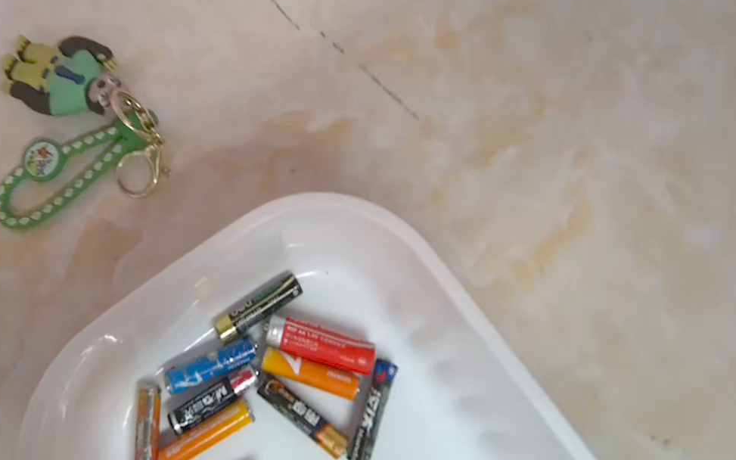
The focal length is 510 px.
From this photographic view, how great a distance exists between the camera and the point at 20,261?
225 millimetres

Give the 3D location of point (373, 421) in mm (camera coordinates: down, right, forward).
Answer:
(77, 0, 230)

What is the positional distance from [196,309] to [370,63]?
153 millimetres

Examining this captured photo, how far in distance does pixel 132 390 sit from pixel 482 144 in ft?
0.674

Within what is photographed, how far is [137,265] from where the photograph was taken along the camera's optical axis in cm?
23.4

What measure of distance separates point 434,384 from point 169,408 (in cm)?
12.0

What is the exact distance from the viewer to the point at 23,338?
217 millimetres

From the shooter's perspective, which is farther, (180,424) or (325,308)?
(325,308)

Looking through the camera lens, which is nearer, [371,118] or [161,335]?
[161,335]

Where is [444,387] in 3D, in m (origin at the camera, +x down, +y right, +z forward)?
(0.065, 0.031, 0.245)

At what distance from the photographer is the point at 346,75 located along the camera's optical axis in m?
0.278

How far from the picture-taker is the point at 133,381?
0.219 metres

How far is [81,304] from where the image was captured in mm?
225

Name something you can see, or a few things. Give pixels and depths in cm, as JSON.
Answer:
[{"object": "batteries", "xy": [308, 374], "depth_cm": 22.6}, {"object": "table", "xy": [617, 150], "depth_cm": 28.9}, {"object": "rubbery green keychain", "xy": [73, 82], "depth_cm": 23.4}]

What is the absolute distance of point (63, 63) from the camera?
23.5cm

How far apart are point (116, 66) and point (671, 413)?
30.4 cm

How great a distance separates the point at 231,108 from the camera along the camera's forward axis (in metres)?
0.263

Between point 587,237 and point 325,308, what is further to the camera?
point 587,237
